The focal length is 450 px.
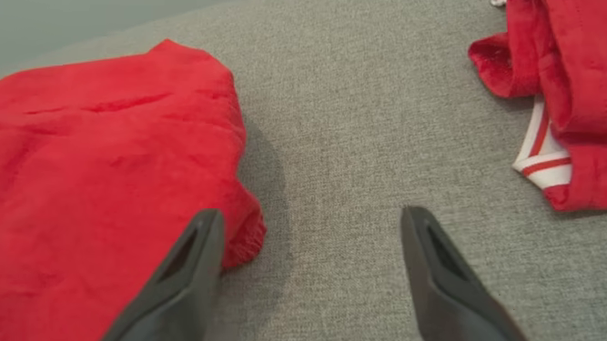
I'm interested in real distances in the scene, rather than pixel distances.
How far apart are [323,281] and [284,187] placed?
5.2 cm

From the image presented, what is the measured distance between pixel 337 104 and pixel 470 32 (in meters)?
0.087

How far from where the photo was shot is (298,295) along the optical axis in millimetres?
172

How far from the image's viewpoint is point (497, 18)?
25.4 centimetres

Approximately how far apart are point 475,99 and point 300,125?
8.5cm

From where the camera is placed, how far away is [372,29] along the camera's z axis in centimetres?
27.7

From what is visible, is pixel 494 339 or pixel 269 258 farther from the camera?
pixel 269 258

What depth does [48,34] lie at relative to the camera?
2.278 ft

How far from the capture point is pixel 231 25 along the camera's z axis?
33.8cm

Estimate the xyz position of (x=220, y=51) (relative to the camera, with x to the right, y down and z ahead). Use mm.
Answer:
(-57, -83, 310)

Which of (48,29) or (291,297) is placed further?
(48,29)

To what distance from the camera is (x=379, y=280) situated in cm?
16.7

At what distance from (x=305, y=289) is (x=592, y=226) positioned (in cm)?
10.8

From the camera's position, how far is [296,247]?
185 mm

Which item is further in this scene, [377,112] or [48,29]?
[48,29]

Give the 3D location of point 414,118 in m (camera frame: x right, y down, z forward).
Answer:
(0.053, -0.025, 0.215)

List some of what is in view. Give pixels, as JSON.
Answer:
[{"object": "garment", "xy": [57, 204]}]

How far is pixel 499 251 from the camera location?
0.163 metres
